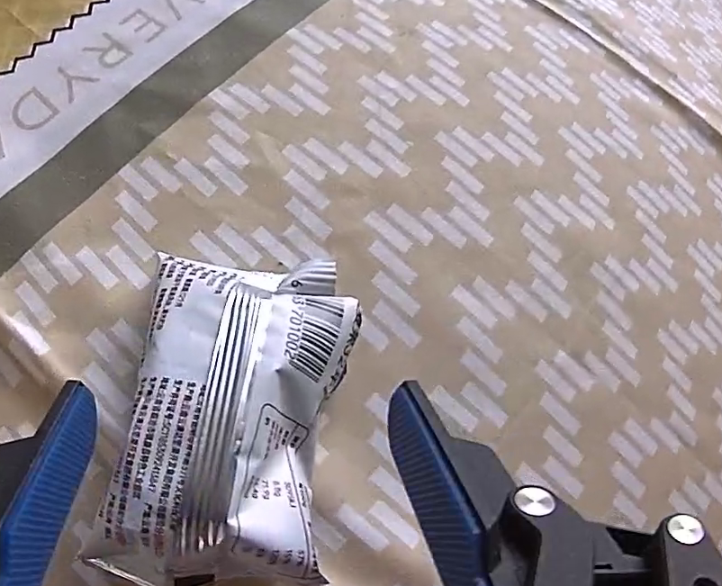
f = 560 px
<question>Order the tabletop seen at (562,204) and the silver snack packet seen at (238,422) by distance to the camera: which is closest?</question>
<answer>The silver snack packet</answer>
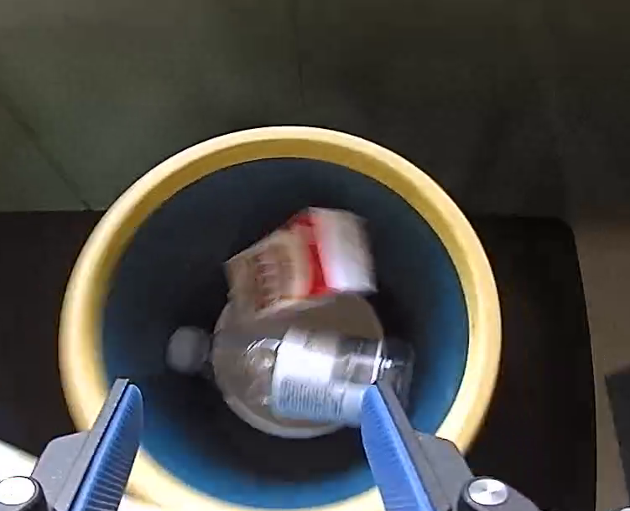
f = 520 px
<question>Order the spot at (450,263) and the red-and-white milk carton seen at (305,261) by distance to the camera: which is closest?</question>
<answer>The spot at (450,263)</answer>
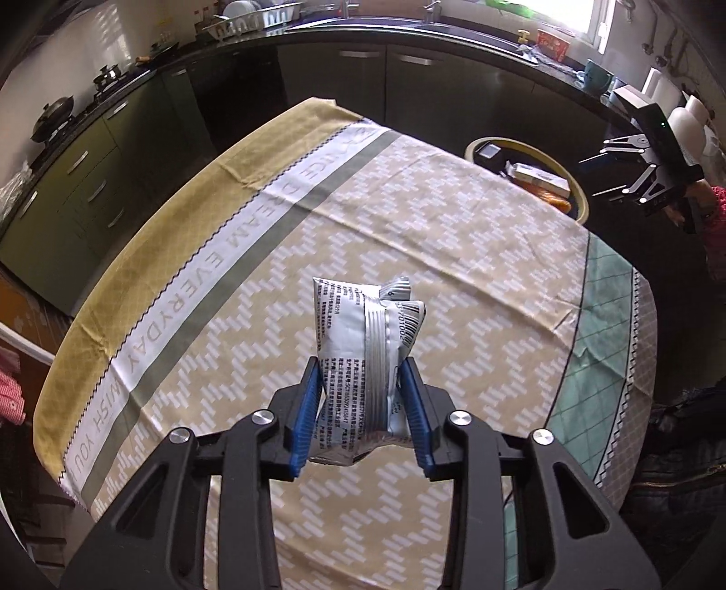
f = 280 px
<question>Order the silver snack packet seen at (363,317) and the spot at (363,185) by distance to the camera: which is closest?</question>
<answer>The silver snack packet seen at (363,317)</answer>
